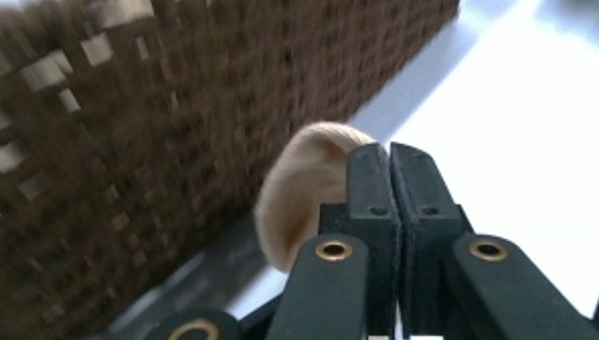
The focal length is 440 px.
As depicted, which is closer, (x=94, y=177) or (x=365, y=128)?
(x=94, y=177)

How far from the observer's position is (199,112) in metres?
0.16

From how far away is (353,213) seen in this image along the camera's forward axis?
0.265 ft

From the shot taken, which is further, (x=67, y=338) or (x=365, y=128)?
(x=365, y=128)

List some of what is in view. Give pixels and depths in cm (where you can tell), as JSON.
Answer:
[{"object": "basket wall", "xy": [162, 65], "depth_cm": 13.7}, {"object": "tan sock", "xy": [302, 183]}]

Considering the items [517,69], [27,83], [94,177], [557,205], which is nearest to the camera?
[27,83]

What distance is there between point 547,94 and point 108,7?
0.908 ft

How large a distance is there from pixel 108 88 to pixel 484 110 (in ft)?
0.75

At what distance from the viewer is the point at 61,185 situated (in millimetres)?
131

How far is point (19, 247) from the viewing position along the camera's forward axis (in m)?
0.13

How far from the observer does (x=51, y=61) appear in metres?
0.11

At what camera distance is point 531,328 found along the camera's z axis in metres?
0.05

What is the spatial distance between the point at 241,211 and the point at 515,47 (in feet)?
0.80

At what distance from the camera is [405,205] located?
8.5 cm

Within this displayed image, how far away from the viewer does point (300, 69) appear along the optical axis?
0.647 ft

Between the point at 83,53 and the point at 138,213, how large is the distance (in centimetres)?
6.5

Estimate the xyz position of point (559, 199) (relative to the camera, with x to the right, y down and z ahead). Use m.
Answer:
(0.143, 0.016, 0.229)

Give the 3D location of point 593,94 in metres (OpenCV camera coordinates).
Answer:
(0.205, -0.053, 0.284)
